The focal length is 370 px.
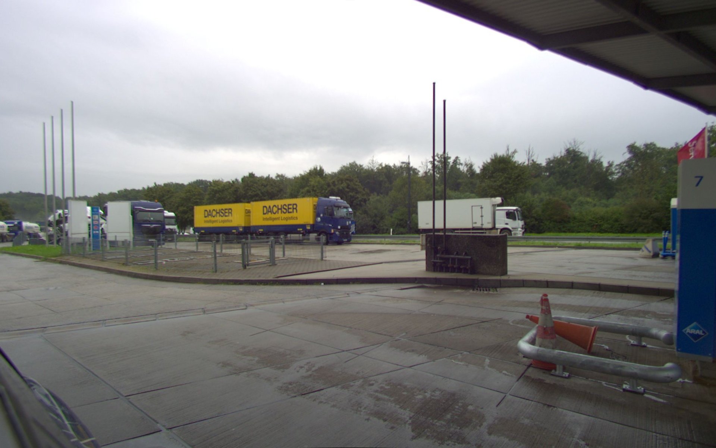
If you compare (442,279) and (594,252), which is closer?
(442,279)

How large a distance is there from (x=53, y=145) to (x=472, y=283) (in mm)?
32889

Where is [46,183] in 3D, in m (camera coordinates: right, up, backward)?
(-24.67, 3.06, -30.03)

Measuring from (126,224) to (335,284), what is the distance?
1903 centimetres

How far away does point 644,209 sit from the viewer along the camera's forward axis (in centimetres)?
3530

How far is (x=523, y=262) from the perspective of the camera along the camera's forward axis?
15030 millimetres

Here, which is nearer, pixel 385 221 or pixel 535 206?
pixel 535 206

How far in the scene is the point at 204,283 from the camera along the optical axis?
33.0ft

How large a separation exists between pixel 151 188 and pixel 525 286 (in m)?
80.2

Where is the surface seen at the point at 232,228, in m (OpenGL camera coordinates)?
(-12.02, -0.53, -37.12)

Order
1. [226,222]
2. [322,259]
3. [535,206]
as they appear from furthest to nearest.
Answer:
1. [535,206]
2. [226,222]
3. [322,259]

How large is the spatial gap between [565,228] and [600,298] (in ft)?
125

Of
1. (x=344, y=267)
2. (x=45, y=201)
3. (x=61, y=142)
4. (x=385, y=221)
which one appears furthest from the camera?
(x=385, y=221)

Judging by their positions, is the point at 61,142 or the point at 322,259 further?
the point at 61,142

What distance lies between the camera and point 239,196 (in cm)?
6105

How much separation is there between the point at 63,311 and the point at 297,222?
25.6 m

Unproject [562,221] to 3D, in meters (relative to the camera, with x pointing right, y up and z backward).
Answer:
(23.10, 0.12, -41.02)

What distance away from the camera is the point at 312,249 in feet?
46.2

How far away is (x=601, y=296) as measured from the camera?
7490 millimetres

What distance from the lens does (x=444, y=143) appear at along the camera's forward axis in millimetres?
10211

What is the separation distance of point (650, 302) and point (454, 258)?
430 cm

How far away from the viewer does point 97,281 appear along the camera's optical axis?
11.1m

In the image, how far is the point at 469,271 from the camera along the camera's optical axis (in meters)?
10.0
